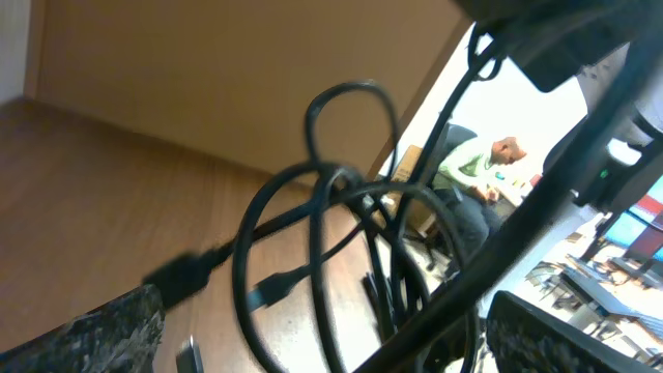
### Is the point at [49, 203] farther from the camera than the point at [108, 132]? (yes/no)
No

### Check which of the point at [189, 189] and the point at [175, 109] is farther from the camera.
The point at [175, 109]

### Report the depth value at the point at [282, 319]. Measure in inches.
About 20.6 in

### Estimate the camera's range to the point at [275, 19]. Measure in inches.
About 29.8 in

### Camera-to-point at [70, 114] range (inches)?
About 29.0 in

